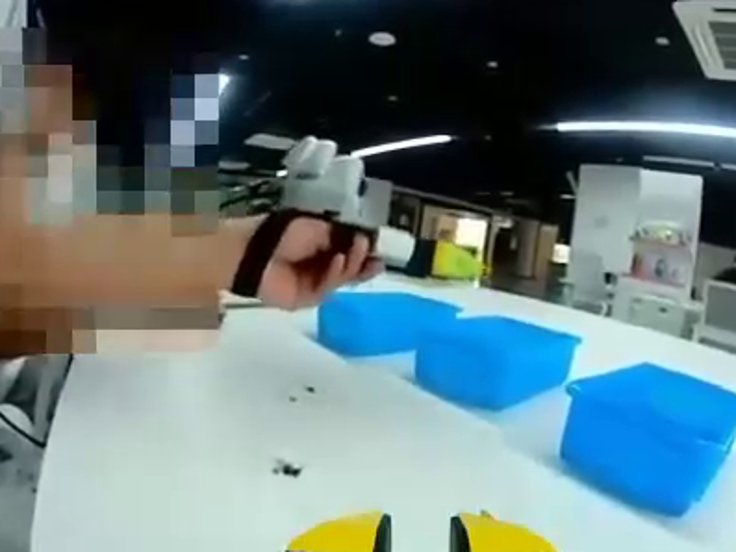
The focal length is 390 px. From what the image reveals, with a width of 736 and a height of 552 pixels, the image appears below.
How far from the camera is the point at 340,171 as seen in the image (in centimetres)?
34.3

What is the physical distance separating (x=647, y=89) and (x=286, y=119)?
402.4cm

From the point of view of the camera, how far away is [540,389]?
1.155 ft

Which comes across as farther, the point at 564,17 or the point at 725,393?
the point at 564,17

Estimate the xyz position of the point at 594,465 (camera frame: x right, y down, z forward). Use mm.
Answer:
(146, 122, 202)

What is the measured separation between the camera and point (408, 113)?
4.322 meters

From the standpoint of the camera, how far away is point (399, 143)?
462.3 centimetres

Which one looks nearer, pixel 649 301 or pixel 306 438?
pixel 306 438

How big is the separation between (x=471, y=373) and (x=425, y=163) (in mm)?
4656

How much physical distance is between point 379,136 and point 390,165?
411 millimetres

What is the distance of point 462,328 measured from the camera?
1.433 feet

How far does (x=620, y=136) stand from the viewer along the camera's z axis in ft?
11.924

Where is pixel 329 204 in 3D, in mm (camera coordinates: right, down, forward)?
(-34, -61, 331)

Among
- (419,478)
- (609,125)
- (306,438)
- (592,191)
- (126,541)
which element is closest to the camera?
(126,541)

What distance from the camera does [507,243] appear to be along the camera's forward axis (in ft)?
14.677

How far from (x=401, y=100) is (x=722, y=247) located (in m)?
4.066

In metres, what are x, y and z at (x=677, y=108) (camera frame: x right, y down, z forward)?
(2.579, -1.611, 2.389)

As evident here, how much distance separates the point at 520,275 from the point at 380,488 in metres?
4.599

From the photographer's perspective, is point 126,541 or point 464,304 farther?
point 464,304

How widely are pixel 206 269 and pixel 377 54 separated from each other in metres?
3.516

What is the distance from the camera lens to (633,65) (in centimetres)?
216.4

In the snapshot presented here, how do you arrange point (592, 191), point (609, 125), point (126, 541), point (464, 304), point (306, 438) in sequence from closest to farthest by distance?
point (126, 541)
point (306, 438)
point (464, 304)
point (609, 125)
point (592, 191)

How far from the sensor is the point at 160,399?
276 mm
